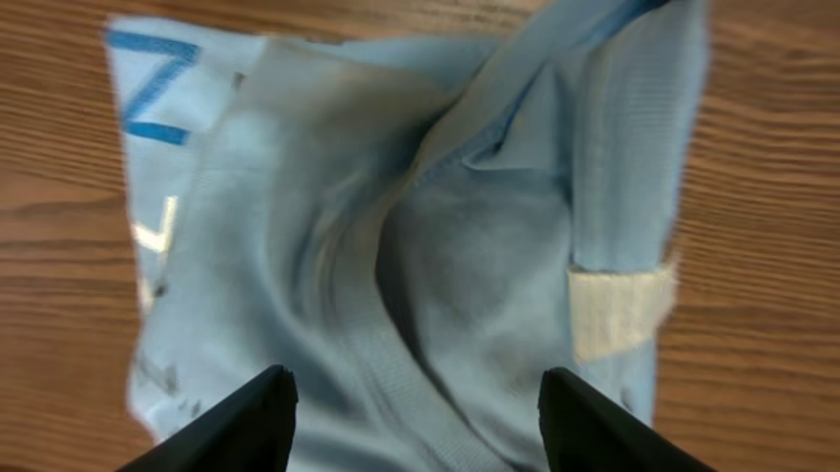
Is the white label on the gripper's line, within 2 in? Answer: no
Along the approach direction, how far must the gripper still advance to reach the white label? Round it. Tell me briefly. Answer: 3 in forward.
